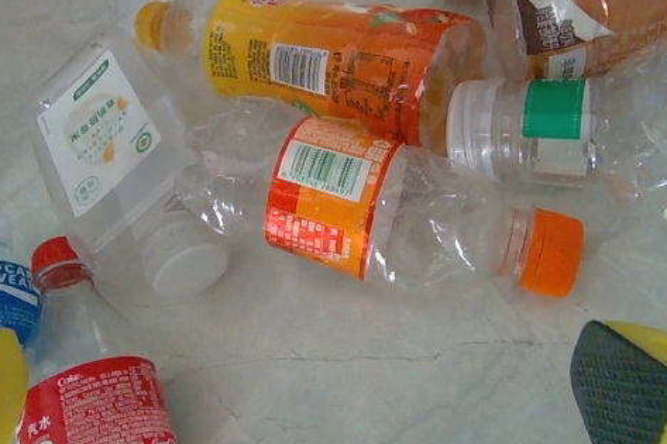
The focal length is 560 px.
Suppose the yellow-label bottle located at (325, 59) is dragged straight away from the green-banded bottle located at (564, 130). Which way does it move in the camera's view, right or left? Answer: left
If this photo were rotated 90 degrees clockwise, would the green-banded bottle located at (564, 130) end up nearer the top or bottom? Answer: bottom
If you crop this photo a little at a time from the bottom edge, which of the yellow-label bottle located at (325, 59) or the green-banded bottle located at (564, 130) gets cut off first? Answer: the green-banded bottle
